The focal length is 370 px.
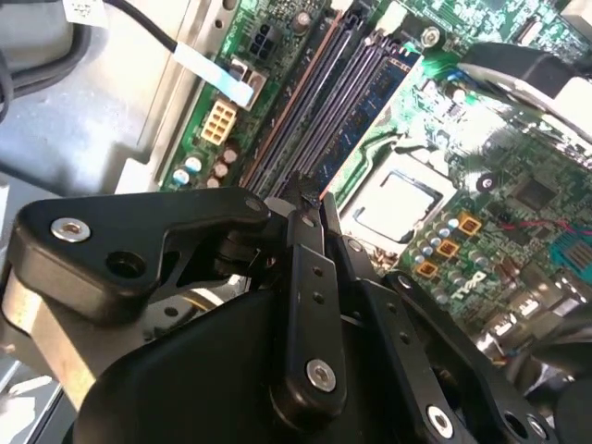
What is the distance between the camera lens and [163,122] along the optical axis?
193 millimetres

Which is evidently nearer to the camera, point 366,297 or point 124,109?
point 366,297

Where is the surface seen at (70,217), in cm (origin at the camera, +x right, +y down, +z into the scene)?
(-4.4, -0.1, 7.2)

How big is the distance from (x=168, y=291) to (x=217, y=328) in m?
0.028

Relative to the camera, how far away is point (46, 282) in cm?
6.4

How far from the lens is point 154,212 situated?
85 millimetres

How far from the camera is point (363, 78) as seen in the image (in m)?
0.165

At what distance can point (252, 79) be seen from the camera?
0.533 ft

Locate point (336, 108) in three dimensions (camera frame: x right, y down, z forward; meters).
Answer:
(0.019, -0.053, 0.172)

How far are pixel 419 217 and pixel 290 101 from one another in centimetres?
9.9

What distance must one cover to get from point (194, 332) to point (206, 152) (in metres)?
0.133

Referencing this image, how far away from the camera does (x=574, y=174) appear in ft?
0.659

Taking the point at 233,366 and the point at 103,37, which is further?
the point at 103,37

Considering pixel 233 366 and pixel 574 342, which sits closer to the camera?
pixel 233 366

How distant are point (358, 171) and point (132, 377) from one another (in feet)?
0.524

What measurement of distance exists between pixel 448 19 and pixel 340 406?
16.7 centimetres

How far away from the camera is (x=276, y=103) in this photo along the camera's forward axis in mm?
170

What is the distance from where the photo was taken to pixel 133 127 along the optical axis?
19.7 cm

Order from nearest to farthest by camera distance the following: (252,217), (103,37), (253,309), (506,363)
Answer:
(253,309) → (252,217) → (103,37) → (506,363)

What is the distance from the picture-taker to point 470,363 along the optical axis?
8.9 centimetres

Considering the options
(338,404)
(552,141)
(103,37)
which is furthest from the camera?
(103,37)

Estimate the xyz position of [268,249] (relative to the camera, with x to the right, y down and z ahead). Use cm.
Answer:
(-0.8, 0.8, 11.1)

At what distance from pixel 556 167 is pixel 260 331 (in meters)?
0.201
